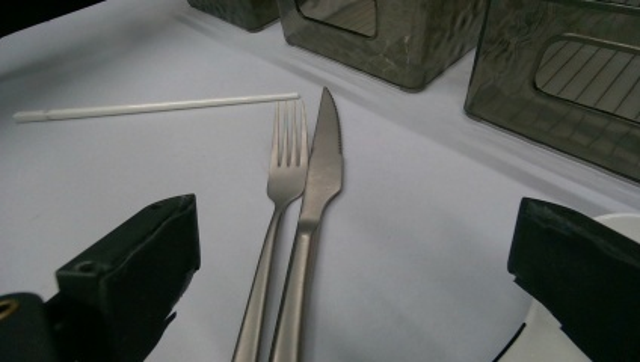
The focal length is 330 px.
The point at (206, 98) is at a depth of twenty-six centimetres.
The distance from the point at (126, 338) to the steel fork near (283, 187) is thirteen centimetres.
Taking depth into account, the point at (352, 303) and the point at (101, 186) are eighteen centimetres apart.
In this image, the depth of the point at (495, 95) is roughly eighteen centimetres.
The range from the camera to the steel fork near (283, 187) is nineteen centimetres.
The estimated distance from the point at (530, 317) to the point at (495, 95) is twelve centimetres.
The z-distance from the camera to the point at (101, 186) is twenty-one centimetres.
